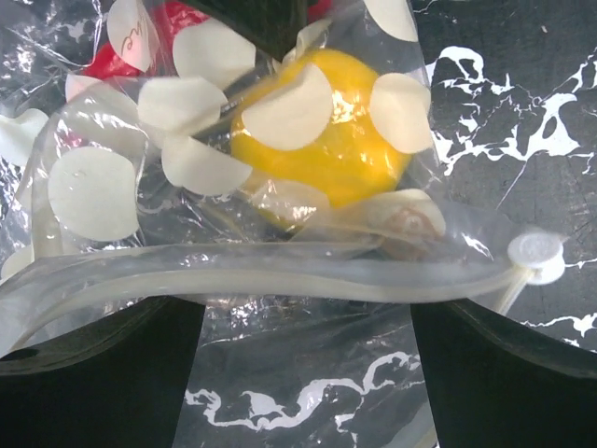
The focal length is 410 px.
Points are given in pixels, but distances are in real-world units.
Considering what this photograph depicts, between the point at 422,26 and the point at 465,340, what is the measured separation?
14.8cm

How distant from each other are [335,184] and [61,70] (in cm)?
17.0

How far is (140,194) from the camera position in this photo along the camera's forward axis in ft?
0.419

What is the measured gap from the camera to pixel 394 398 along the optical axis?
0.205 meters

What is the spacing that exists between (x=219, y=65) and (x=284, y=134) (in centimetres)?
3.2

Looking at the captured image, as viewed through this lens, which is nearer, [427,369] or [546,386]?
[546,386]

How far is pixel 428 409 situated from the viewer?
0.203m

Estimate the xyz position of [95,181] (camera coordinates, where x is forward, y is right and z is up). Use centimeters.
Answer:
(12.6, -6.3, 1.3)

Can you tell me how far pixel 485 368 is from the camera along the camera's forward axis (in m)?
0.084

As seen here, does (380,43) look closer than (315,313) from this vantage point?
Yes

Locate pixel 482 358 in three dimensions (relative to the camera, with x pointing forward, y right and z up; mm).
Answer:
(85, 40, -29)

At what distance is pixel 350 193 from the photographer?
0.134m

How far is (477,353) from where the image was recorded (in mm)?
88

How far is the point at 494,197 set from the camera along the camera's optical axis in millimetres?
186

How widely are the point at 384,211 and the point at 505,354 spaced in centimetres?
6.6

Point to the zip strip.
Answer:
[242, 281]

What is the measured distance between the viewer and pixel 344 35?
133mm

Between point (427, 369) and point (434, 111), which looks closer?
point (427, 369)
